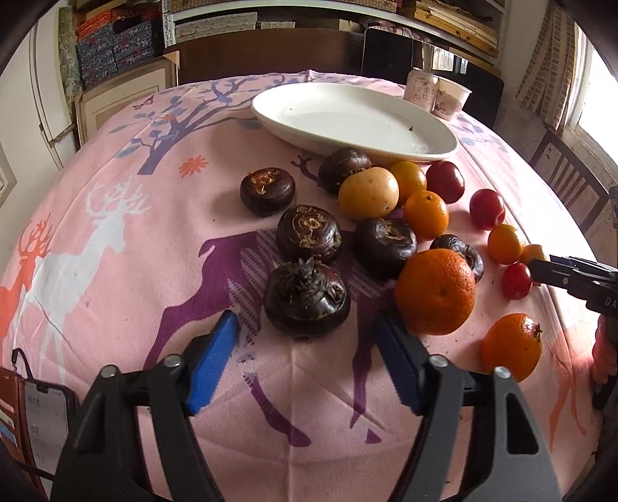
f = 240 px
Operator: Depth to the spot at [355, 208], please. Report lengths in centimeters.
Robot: 15 cm
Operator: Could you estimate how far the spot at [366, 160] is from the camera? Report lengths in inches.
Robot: 6 in
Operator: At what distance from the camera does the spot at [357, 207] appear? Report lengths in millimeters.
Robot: 149 mm
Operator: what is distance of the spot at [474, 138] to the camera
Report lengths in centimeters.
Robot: 32 cm
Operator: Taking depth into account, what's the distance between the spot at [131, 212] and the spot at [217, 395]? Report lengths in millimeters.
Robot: 168 mm
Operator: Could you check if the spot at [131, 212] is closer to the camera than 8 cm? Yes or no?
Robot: no
